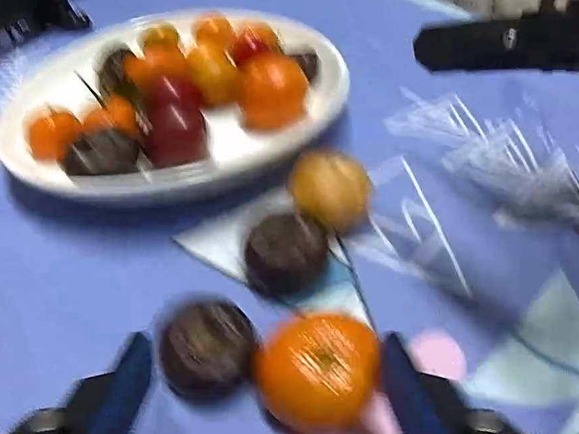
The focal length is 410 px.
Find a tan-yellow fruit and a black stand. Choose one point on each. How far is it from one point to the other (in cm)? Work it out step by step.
Tan-yellow fruit: at (330, 189), depth ≈ 19.0 cm
Black stand: at (39, 7), depth ≈ 44.9 cm
Offset in the image plane ≈ 46.1 cm
Depth offset = 44.9 - 19.0 = 25.9 cm
Total distance = sqrt(offset in the image plane^2 + depth offset^2) = sqrt(46.1^2 + 25.9^2) = 52.9 cm
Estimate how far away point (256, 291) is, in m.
0.19
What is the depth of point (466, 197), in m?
0.22
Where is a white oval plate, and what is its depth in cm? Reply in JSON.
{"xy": [324, 61], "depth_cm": 28.4}
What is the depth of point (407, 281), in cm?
18.7
